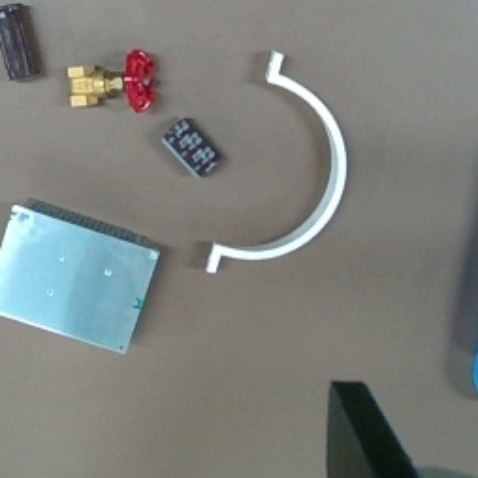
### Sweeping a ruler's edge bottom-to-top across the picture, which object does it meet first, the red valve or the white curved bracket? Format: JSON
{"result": "the white curved bracket"}

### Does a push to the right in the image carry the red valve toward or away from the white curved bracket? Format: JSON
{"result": "toward"}

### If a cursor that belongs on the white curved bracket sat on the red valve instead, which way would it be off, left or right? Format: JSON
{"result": "left"}

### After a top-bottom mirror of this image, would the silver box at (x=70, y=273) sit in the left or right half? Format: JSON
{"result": "left"}

